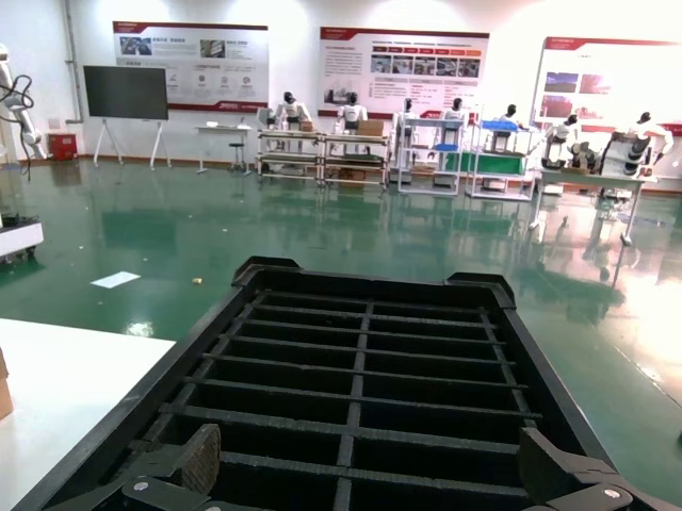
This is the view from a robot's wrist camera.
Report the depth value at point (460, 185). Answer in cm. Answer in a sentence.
The camera is separated from point (460, 185) by 596 centimeters.

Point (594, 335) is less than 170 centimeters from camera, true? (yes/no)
No

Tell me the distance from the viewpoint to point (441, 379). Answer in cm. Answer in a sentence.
Point (441, 379) lies at roughly 39 centimeters from the camera.

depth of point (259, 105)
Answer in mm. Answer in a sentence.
Point (259, 105) lies at roughly 6348 millimeters from the camera.

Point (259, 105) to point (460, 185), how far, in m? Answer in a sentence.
The distance from point (259, 105) to point (460, 185) is 3.25 meters.

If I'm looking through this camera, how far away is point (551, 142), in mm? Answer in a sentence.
Point (551, 142) lies at roughly 4729 millimeters from the camera.

